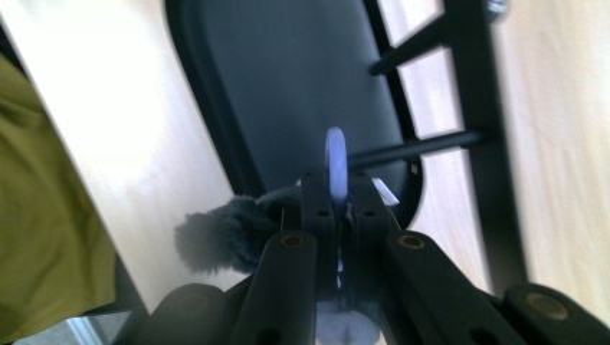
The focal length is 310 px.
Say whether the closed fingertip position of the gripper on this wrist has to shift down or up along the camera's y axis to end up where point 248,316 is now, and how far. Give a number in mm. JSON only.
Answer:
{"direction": "down", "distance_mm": 17}

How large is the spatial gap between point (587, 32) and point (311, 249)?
0.992 feet

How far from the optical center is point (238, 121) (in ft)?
0.89

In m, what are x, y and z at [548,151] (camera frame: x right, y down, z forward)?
(0.206, -0.017, 0.262)

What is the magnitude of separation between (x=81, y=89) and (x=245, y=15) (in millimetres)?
163

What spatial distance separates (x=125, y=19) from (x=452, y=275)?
30.6cm

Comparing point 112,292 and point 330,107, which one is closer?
point 330,107

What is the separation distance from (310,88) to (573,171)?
23.4cm

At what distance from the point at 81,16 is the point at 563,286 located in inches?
19.42

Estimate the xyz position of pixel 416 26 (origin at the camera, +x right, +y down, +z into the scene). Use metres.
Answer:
(0.088, -0.115, 0.245)

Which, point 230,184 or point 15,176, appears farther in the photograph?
point 15,176

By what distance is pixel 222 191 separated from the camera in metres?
0.29

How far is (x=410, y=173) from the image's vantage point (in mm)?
268

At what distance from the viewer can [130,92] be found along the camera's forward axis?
0.902 ft

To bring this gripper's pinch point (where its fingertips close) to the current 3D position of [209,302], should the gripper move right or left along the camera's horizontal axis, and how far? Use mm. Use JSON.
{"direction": "left", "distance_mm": 26}

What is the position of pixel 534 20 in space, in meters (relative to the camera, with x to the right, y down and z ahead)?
(0.178, -0.118, 0.241)

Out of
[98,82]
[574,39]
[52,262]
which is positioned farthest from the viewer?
[52,262]

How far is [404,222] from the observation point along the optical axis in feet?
0.90

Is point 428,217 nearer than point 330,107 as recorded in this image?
No

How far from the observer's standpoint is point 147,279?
1.064 feet

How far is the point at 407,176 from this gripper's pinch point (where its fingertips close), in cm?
17.5

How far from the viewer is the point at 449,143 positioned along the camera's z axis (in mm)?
90

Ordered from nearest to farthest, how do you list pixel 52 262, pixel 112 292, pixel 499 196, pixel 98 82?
pixel 499 196
pixel 98 82
pixel 52 262
pixel 112 292

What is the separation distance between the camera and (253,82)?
0.26m

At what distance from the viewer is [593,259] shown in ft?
0.92

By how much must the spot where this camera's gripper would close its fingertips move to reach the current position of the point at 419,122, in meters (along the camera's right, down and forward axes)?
(0.088, -0.048, 0.151)
